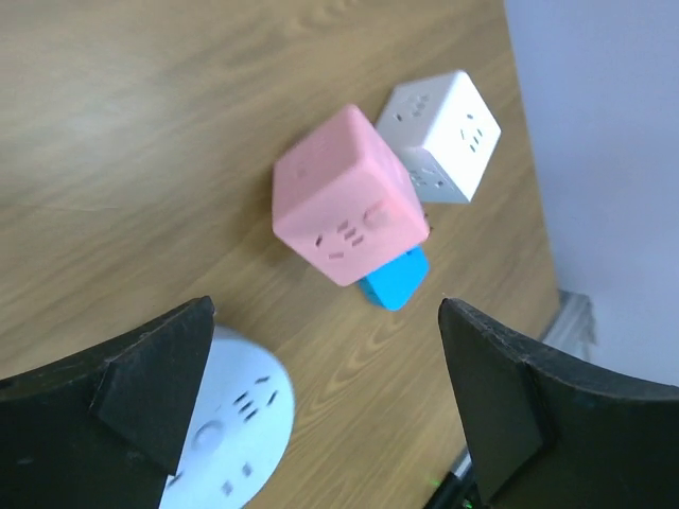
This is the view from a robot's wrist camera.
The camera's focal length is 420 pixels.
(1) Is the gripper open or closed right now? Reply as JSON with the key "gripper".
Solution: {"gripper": "open"}
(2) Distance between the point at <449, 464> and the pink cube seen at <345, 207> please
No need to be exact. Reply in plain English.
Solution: It's about 13 inches.
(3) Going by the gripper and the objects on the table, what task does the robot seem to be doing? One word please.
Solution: Grasping
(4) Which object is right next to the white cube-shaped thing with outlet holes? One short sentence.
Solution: The pink cube is right next to it.
